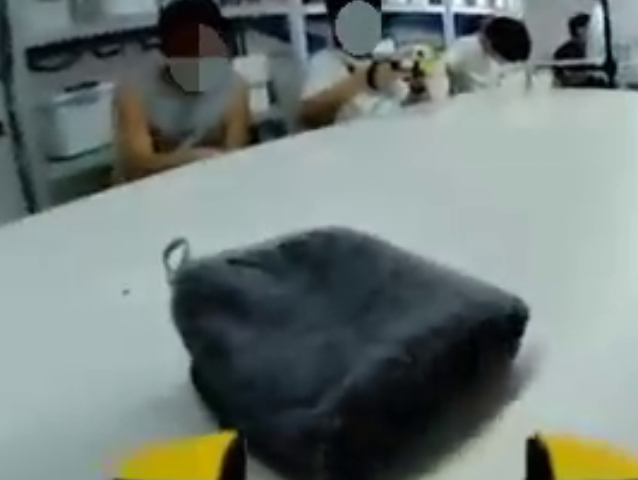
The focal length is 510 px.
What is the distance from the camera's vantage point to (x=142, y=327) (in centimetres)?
46.4

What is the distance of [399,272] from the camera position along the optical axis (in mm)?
337

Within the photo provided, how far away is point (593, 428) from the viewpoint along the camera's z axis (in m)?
0.249

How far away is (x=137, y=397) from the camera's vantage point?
360 mm

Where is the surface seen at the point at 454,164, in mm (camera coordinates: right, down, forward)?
(243, -137, 885)

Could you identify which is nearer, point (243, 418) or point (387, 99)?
point (243, 418)

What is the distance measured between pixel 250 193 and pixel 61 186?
1796 mm

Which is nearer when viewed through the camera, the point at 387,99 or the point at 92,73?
the point at 387,99

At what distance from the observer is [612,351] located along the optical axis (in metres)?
0.309

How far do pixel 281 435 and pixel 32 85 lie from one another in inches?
97.90

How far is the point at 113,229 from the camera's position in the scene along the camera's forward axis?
808 mm

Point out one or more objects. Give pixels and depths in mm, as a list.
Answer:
- white table [612, 210]: 561 mm

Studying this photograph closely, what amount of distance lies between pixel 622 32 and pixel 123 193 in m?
6.074

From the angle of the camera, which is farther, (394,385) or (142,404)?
(142,404)

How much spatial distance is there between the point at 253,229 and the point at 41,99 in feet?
6.647

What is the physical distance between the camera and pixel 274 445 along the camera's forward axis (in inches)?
9.78

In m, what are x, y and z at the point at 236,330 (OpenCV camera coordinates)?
(-0.052, 0.055, 0.309)

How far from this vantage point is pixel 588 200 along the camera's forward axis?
23.73 inches
